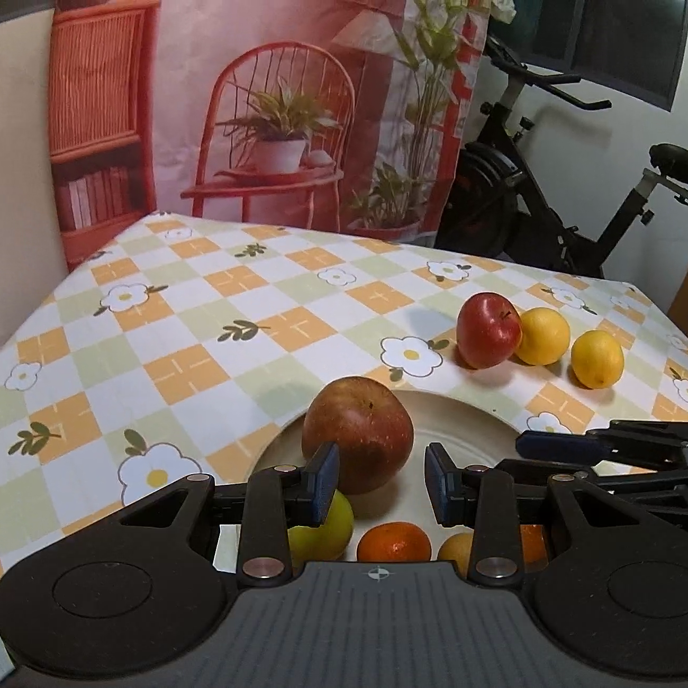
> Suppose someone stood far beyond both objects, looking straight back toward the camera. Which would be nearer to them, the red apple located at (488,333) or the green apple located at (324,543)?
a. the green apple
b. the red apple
b
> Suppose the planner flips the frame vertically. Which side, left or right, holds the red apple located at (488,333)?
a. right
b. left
a
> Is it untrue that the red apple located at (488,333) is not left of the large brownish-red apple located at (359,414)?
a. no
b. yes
a
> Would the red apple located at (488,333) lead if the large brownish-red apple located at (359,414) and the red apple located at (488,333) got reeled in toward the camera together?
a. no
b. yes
a
